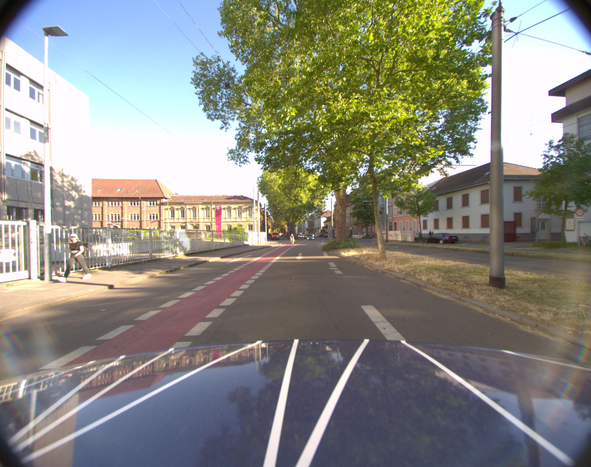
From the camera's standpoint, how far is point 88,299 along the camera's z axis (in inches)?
239

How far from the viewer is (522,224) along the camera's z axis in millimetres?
26150

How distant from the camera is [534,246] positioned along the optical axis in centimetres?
1866

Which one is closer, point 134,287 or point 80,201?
point 134,287

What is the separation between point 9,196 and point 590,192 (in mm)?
51091

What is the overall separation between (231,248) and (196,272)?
13705 mm

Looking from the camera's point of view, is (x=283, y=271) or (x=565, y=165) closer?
(x=283, y=271)

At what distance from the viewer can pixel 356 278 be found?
7414mm

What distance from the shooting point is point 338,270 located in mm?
9145

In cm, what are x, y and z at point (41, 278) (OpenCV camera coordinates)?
(-930, 157, 757)

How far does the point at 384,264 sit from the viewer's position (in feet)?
30.4

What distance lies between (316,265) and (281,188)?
13.9 meters

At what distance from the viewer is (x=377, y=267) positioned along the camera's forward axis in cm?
873

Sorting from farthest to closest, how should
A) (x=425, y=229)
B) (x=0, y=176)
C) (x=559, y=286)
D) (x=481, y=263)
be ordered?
(x=425, y=229) > (x=0, y=176) > (x=481, y=263) > (x=559, y=286)

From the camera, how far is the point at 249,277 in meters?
8.22

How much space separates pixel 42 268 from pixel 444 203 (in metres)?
43.6

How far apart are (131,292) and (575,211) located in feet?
94.1

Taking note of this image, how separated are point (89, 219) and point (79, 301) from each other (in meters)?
34.1

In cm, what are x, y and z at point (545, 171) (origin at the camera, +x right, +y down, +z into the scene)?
(1977, -511, 1651)

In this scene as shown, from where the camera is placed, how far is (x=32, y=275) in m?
6.94

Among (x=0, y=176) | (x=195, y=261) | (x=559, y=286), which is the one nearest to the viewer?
(x=559, y=286)

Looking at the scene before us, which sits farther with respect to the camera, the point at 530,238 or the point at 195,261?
the point at 530,238

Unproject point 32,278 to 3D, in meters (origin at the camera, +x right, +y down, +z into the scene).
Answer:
(-8.85, 1.41, 6.95)
